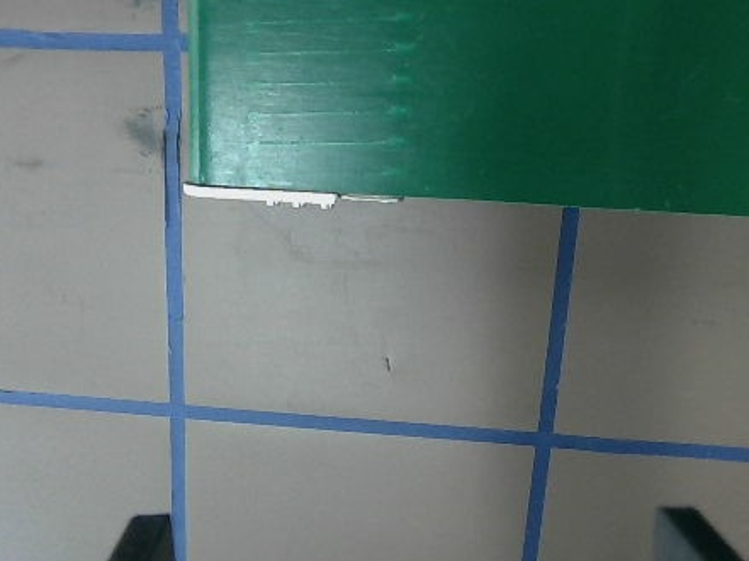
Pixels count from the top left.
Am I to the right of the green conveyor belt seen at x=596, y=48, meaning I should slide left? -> no
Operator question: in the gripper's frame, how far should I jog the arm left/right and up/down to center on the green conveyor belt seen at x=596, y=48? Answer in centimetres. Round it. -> 11 right; 13 up
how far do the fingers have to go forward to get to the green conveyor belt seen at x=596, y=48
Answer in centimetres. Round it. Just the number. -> 24
